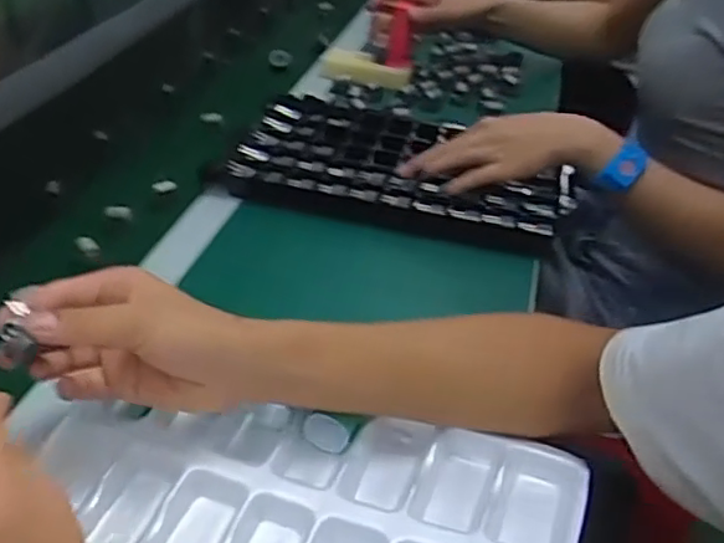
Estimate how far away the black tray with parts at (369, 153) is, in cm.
75.7
